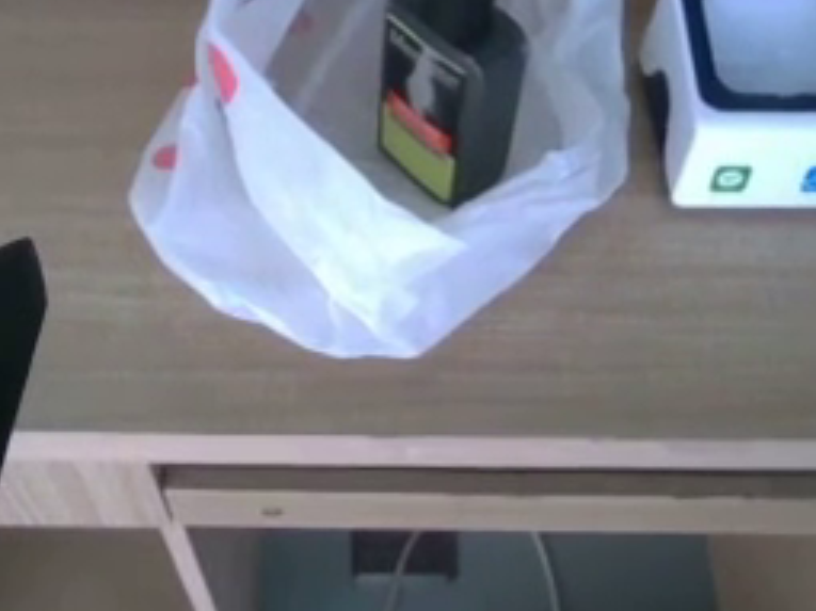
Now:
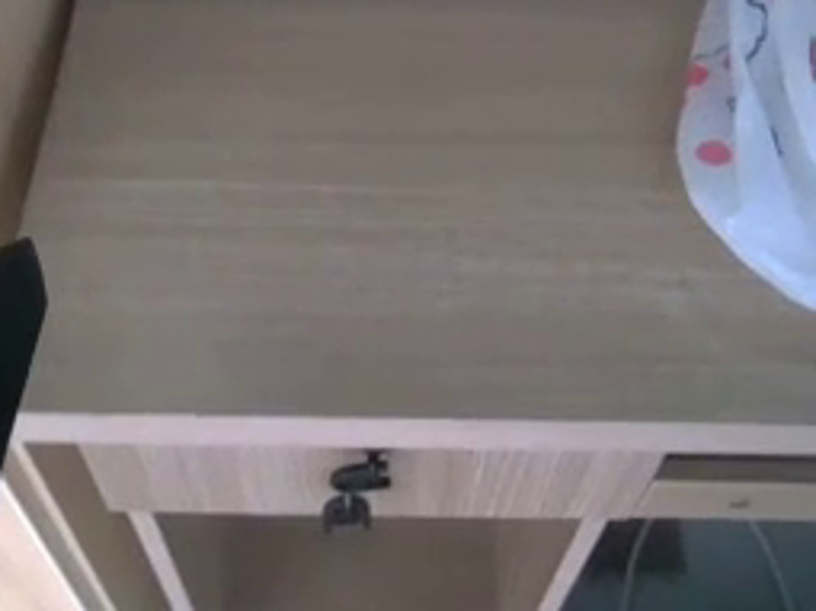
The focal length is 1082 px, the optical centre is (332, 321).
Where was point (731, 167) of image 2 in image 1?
[171, 172]
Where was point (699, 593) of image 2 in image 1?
[475, 596]
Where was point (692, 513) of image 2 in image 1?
[235, 522]
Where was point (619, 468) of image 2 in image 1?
[113, 478]
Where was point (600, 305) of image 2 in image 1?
[51, 313]
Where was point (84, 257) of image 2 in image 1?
out of view
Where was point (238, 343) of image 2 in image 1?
out of view
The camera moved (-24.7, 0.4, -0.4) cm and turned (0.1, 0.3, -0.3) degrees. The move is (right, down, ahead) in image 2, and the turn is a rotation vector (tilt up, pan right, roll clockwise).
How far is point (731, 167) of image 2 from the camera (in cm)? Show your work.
Match in image 1: (171, 172)
Lens distortion: small
Corrected for the turn = (171, 172) rotated by (-0.1, -0.3, 0.3) degrees = (166, 173)
Parallax in x = 166 − 731 = -565 px
Pixels from centre = 166 − 332 = -166 px
Depth = (focal length × move right − pixels from centre × move ahead) / parallax = (1082 × (-24.7) − (-166) × (-0.4)) / (-565) = (-26725.4 − 66.4) / (-565) = -26791.8 / (-565) = 47.4 cm
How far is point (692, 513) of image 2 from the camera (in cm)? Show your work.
Match in image 1: (235, 522)
Lens distortion: small
Corrected for the turn = (235, 522) rotated by (-0.1, -0.3, 0.3) degrees = (228, 524)
Parallax in x = 228 − 692 = -464 px
Pixels from centre = 228 − 332 = -104 px
Depth = (focal length × move right − pixels from centre × move ahead) / parallax = (1082 × (-24.7) − (-104) × (-0.4)) / (-464) = (-26725.4 − 41.6) / (-464) = -26767 / (-464) = 57.7 cm
